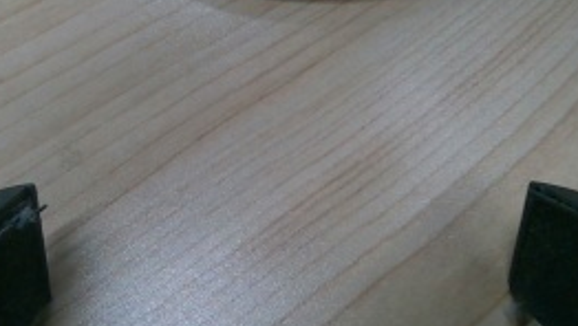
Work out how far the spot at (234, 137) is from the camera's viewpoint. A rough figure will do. 13 centimetres
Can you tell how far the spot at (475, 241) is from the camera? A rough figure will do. 12 centimetres
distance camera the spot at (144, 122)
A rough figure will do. 12 centimetres
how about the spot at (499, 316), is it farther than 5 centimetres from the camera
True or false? true
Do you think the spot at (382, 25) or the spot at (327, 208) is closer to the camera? the spot at (327, 208)
